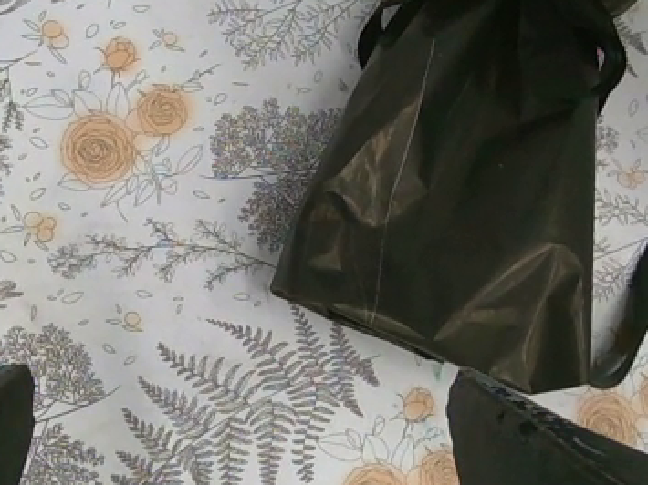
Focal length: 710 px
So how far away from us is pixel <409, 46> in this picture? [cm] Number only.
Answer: 36
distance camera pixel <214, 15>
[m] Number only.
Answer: 0.41
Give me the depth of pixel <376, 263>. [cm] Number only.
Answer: 35
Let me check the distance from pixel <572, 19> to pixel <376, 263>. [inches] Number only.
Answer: 6
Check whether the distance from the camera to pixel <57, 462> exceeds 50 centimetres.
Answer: no
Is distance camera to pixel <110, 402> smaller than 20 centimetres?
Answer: no
